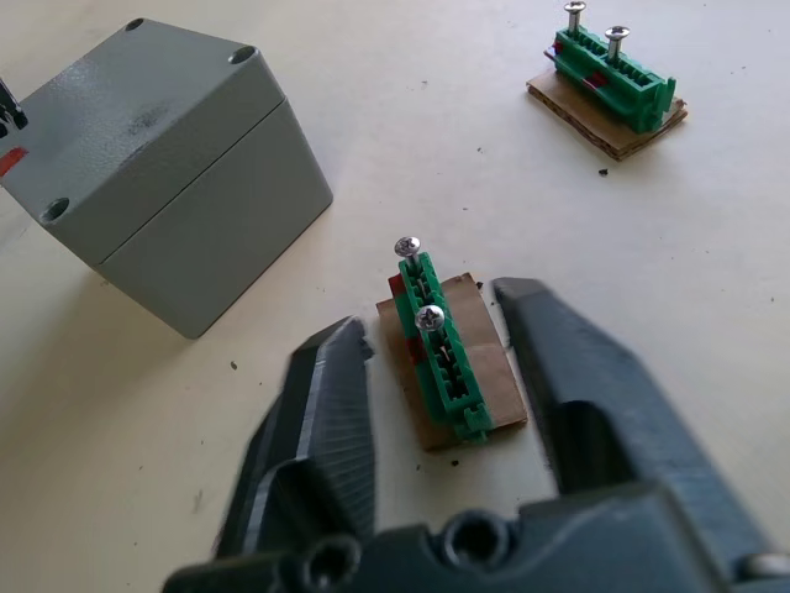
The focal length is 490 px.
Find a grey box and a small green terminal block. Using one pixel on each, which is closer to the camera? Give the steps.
Grey box: at (168, 166), depth: about 11.7 cm
Small green terminal block: at (448, 383), depth: about 9.5 cm
Comparison: 9.5 < 11.7
Answer: small green terminal block
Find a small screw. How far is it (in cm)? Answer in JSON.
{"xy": [615, 33], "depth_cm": 14.4}
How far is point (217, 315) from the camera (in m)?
0.150
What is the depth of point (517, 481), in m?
0.107
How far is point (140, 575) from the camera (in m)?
0.116
